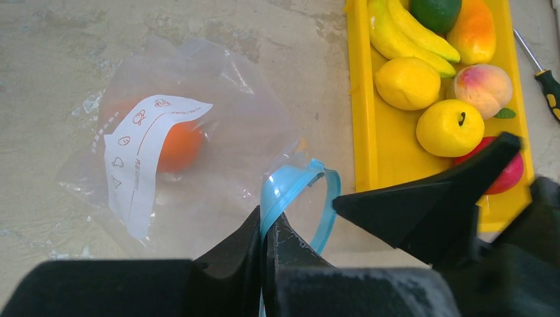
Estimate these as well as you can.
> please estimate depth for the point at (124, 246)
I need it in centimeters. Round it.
Somewhere near 30 cm.
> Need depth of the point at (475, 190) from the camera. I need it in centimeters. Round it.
I'd estimate 17 cm.
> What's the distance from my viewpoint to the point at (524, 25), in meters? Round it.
The point at (524, 25) sits about 0.50 m away.
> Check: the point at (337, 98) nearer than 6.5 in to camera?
no
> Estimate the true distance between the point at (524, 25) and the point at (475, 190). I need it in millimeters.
Around 533 mm.
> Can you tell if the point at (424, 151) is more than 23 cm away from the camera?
yes
